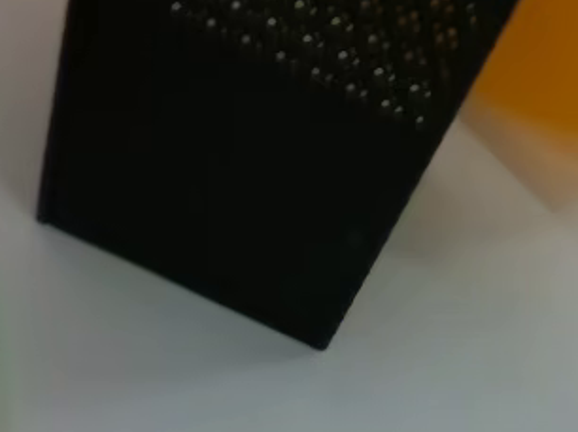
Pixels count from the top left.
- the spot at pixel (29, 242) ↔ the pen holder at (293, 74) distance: 8.3 centimeters.
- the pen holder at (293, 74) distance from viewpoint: 20.1 centimeters.
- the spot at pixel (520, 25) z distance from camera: 28.6 centimeters.
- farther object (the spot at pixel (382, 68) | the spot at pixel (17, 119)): The spot at pixel (17, 119).
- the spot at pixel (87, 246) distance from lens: 25.5 centimeters.
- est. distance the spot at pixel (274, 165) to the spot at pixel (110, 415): 6.2 centimeters.
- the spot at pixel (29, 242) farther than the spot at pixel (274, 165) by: 3.4 centimeters.
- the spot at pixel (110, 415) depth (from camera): 23.2 centimeters.
